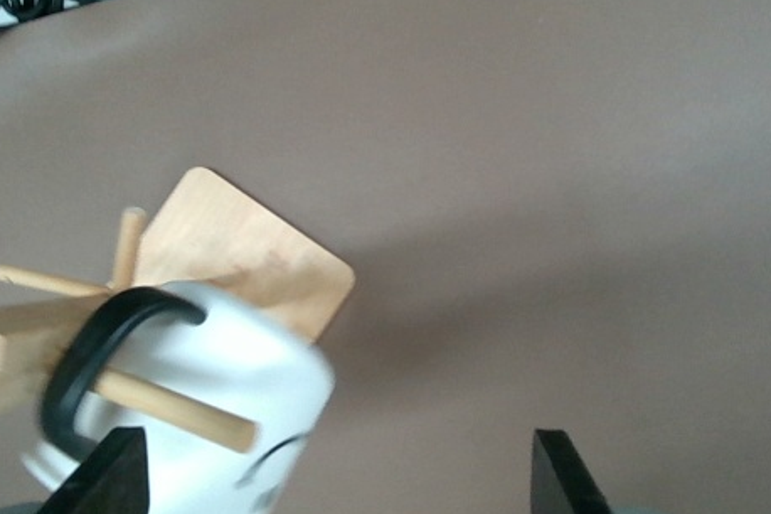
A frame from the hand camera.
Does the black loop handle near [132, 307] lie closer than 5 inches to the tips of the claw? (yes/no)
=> Yes.
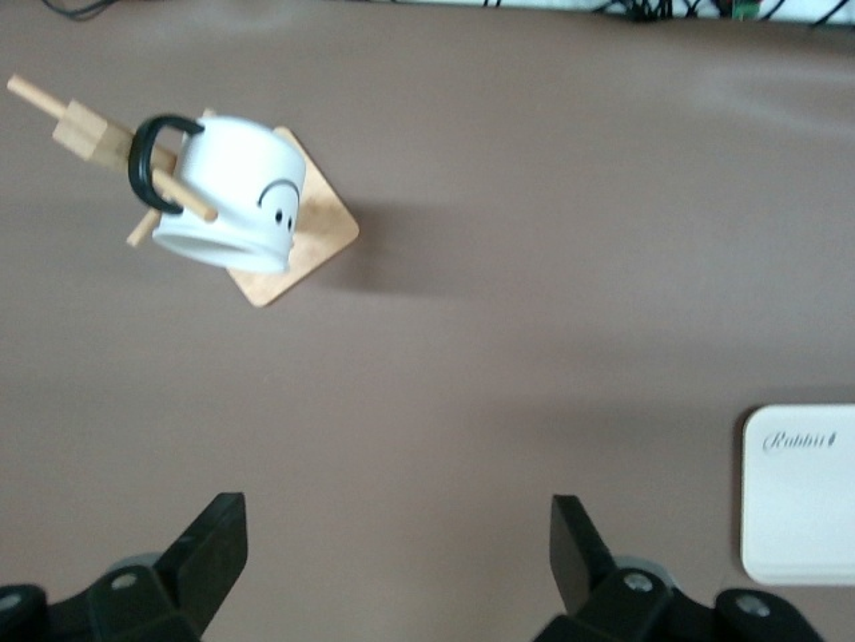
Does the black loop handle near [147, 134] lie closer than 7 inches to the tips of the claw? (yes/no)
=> No.
